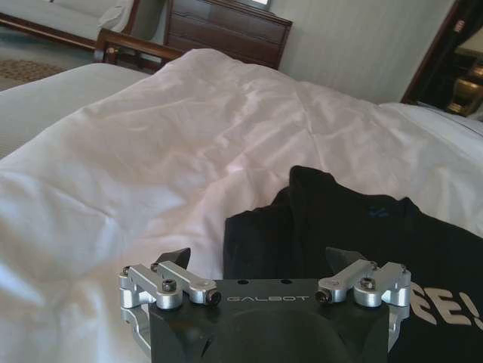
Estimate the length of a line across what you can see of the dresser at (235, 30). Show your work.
True span ≈ 111.2 cm
Endpoints: (166, 17), (285, 40)
Span in the image = sqrt((285 - 166)^2 + (40 - 17)^2) = 121 px
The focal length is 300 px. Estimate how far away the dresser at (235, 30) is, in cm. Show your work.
Depth = focal length * true span / span in the image = 300 * 111.2 / 121 = 275.7 cm
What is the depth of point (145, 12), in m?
2.578
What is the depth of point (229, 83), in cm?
108.1
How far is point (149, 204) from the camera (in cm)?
37.3
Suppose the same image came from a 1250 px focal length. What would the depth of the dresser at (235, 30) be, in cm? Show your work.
Depth = focal length * true span / span in the image = 1250 * 111.2 / 121 = 1148.8 cm
